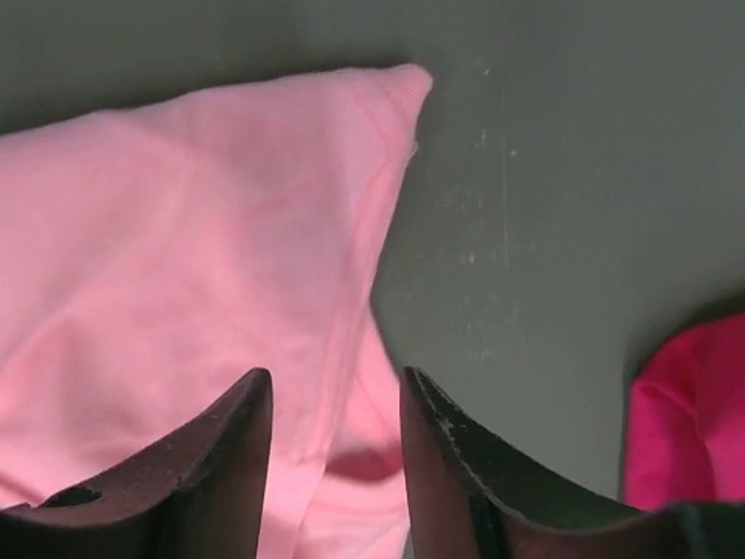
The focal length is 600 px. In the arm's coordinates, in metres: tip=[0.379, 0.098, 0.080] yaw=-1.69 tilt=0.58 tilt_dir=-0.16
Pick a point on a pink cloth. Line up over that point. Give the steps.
Pink cloth: pixel (71, 281)
Going straight down, the gripper lands at: (333, 328)
Gap right in the picture ≈ -0.081 m
Gap up in the picture ≈ 0.012 m
Picture right, in the arm's axes = (cos(yaw), sin(yaw)) = (cos(-1.69), sin(-1.69)) = (-0.119, -0.993)
Picture up, in the arm's axes = (-sin(yaw), cos(yaw)) = (0.993, -0.119)
Move = gap right · picture right + gap up · picture up = -0.081 · (-0.119, -0.993) + 0.012 · (0.993, -0.119) = (0.022, 0.079) m
Target = tip + move = (0.379, 0.098) + (0.022, 0.079) = (0.401, 0.177) m
Distance to move = √(0.022² + 0.079²) = 0.082 m
Lined up before moving (within 0.02 m)? 0.082 ≥ 0.02, so no
